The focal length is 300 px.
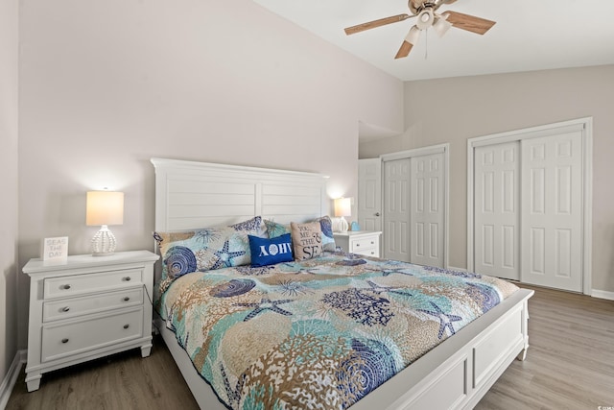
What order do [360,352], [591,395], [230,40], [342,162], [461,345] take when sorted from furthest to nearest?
[342,162] → [230,40] → [591,395] → [461,345] → [360,352]

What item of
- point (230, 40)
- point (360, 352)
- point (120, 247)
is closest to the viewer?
point (360, 352)

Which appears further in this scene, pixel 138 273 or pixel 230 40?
pixel 230 40

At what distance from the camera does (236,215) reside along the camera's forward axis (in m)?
3.01

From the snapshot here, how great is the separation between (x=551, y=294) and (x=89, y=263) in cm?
468

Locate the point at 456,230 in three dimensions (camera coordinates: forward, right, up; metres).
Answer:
(4.59, 2.30, -0.40)

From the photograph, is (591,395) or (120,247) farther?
(120,247)

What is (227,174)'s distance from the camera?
116 inches

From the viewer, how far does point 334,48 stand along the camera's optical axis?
13.2 ft

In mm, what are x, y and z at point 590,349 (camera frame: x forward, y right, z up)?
(2258, 2152, -1092)

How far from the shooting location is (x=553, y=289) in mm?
3754

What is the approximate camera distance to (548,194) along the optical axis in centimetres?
379

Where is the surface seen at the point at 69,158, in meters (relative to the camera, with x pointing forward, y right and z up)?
(2.24, -1.79, 0.35)

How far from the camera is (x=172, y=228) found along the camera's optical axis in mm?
2611

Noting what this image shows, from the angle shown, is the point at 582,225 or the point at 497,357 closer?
the point at 497,357

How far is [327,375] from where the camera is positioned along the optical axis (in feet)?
3.05

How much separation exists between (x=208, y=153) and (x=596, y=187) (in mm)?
4337

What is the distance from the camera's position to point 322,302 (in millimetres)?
1485

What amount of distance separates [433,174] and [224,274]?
12.9 ft

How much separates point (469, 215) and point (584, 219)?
4.14 feet

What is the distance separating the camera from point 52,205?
2174mm

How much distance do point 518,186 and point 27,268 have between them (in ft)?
16.8

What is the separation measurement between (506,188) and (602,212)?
3.31 ft
